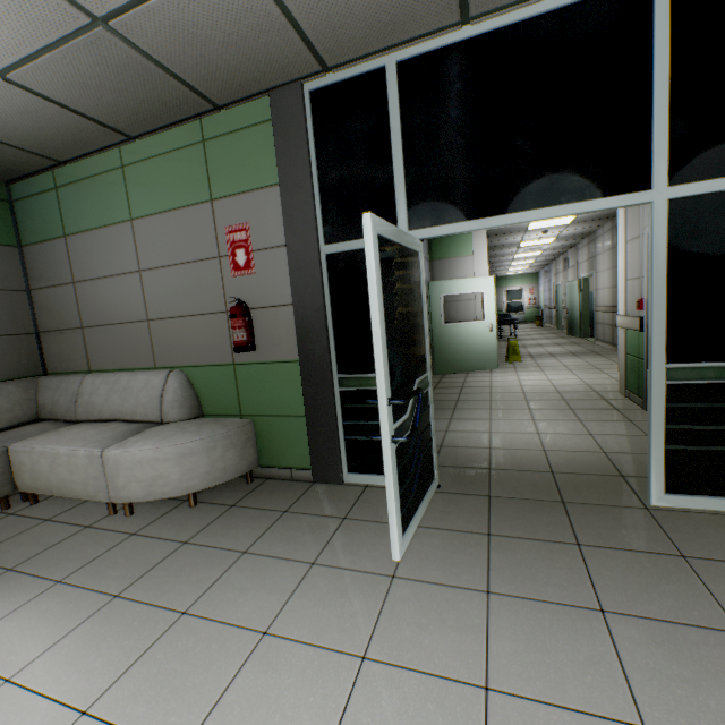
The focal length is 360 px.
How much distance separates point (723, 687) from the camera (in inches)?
51.9

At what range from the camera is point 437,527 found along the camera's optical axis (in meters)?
2.44

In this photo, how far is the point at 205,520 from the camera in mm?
2807

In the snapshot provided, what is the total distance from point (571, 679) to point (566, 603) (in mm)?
397

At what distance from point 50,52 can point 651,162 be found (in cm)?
385

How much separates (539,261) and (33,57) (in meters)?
18.4

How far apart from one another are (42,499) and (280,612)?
10.2 ft

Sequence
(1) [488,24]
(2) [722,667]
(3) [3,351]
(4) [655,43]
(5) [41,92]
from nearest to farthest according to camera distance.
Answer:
(2) [722,667], (4) [655,43], (1) [488,24], (5) [41,92], (3) [3,351]

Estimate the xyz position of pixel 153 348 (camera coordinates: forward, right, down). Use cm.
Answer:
(377, -217, -15)

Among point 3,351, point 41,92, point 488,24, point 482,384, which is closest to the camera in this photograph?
point 488,24

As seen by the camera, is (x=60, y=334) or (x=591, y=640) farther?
(x=60, y=334)

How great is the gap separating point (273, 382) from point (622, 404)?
4463mm

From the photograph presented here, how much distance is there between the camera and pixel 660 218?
7.30 feet

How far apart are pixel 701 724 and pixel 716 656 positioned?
0.34 metres

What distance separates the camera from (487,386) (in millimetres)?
6516

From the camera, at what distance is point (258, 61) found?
8.38 feet

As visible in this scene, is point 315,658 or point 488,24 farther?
point 488,24

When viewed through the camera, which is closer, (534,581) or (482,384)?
(534,581)

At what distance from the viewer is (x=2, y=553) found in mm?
2609

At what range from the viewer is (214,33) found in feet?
7.47

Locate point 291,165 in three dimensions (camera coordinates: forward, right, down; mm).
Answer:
(2939, -574, -1594)

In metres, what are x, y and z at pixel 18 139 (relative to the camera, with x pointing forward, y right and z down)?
(3.24, -3.08, -1.99)

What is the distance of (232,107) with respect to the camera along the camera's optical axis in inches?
120
